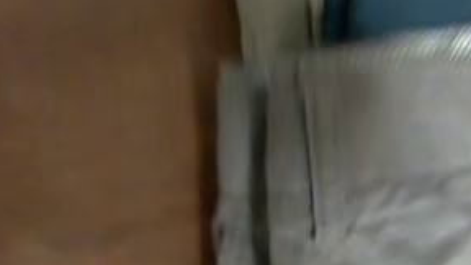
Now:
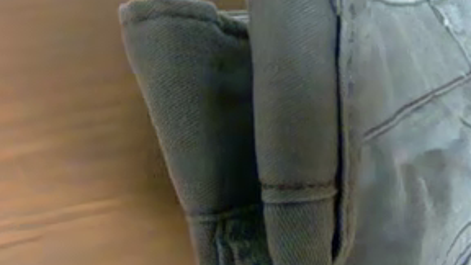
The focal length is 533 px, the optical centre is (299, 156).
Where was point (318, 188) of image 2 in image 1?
moved
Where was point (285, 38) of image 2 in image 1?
moved
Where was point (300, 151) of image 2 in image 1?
moved
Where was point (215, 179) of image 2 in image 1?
moved
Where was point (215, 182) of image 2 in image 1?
moved
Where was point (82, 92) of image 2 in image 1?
out of view
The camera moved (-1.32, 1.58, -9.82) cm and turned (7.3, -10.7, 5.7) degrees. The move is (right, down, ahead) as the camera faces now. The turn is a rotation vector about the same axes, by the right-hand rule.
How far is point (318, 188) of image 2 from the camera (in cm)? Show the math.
Match in image 1: it moved, so can't triangulate
Depth by eye ≈ 9.2 cm
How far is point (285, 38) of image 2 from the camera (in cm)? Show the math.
Match in image 1: it moved, so can't triangulate
Depth by eye ≈ 8.4 cm
